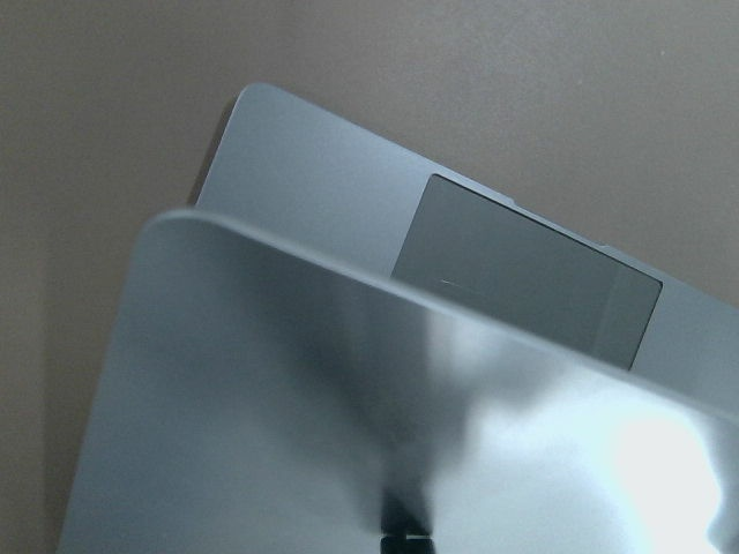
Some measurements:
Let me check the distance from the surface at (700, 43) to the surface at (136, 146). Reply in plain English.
I'd say 10.8 inches.

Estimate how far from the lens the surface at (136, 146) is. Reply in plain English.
Depth: 8.2 inches.

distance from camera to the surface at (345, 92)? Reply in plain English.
Roughly 9.0 inches from the viewpoint.

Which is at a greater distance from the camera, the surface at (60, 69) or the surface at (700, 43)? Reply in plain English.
the surface at (700, 43)

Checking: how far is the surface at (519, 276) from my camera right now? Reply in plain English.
That's 10.0 inches.

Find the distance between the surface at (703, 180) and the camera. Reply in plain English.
11.1 inches.

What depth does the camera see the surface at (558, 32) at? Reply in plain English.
9.9 inches.

